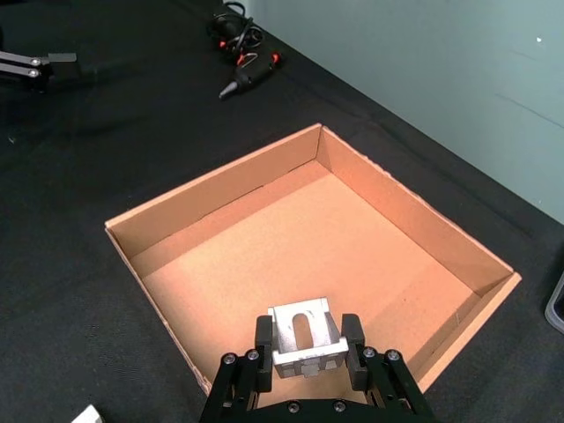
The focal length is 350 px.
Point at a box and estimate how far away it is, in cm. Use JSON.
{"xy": [300, 220], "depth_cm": 29.4}
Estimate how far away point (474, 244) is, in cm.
24.8
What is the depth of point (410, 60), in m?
0.656
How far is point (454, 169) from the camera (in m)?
0.352
